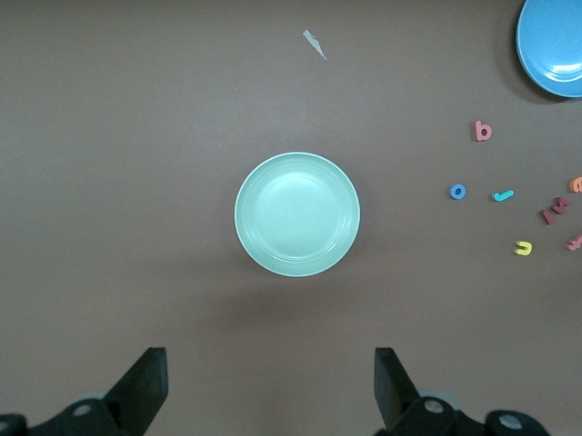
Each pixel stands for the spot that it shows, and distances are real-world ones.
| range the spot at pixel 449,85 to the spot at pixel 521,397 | 58 cm |
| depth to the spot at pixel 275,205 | 57 cm |
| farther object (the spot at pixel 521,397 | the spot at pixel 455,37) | the spot at pixel 521,397 |
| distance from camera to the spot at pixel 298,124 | 56 cm |
